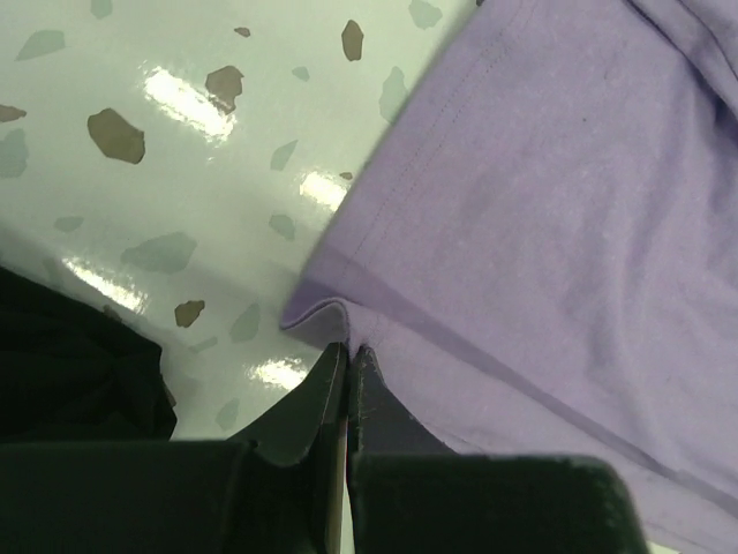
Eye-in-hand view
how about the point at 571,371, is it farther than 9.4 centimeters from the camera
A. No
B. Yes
B
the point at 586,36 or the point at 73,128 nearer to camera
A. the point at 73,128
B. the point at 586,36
A
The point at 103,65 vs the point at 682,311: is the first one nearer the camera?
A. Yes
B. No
A
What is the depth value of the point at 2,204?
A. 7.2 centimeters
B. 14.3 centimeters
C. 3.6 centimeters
B
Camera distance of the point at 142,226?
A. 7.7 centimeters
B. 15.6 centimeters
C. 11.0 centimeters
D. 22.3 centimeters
B
